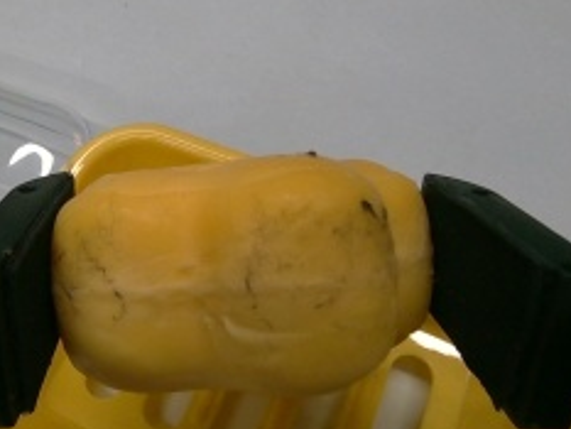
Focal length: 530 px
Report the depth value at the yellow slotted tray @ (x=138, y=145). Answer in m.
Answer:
0.139 m
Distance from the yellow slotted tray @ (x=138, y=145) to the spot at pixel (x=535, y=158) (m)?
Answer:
0.128 m
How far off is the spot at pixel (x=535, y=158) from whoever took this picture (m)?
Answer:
0.185 m
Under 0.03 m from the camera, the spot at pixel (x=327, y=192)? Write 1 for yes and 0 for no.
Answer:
0
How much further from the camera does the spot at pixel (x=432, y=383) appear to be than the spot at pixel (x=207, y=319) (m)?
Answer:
0.067 m
